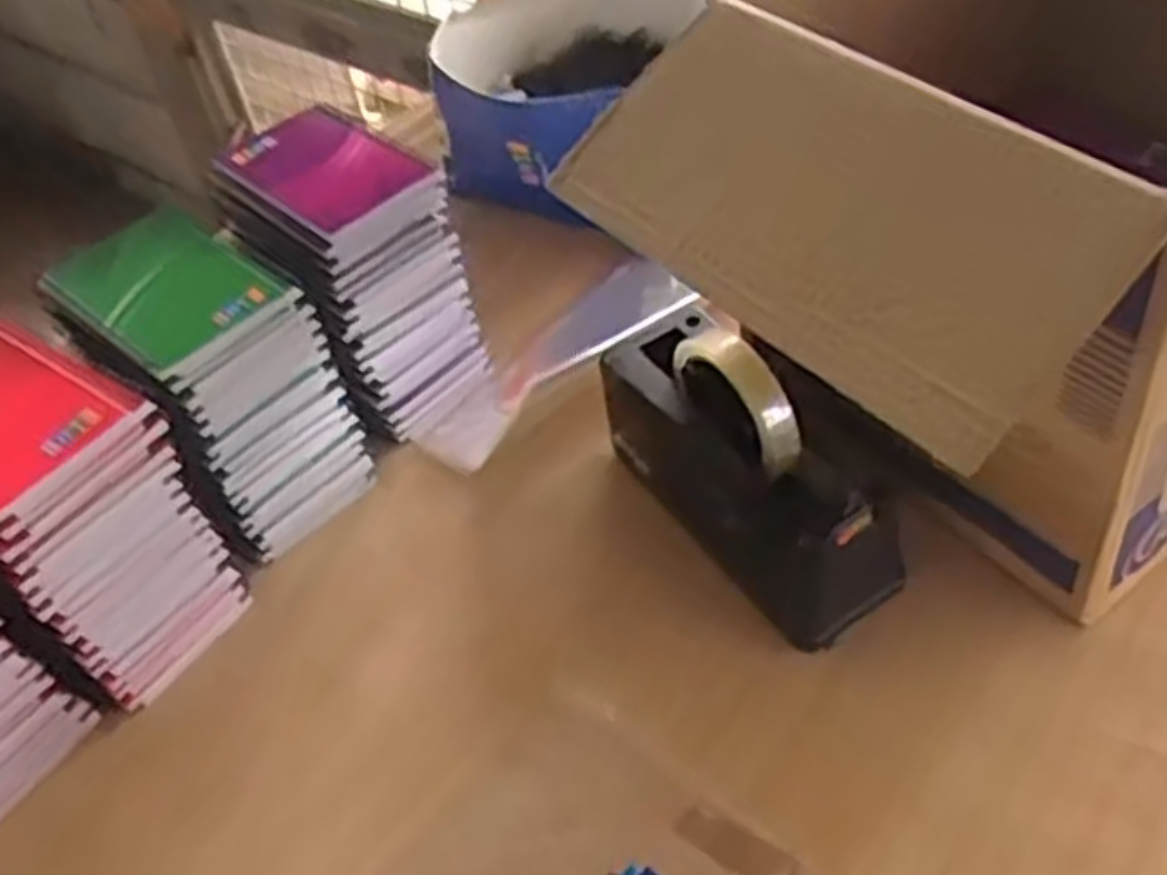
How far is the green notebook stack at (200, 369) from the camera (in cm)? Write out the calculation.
Opposite edges: (120, 228), (341, 510)
True span ~ 21.5 cm
Span in the image = sqrt((341 - 120)**2 + (510 - 228)**2) = 358 px
Focal length ~ 1140 px
Depth = focal length * true span / span in the image = 1140 * 21.5 / 358 = 68.5 cm
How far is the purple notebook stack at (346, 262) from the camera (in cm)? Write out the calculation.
Opposite edges: (279, 121), (470, 392)
True span ~ 22.3 cm
Span in the image = sqrt((470 - 279)**2 + (392 - 121)**2) = 332 px
Depth = focal length * true span / span in the image = 1140 * 22.3 / 332 = 76.6 cm
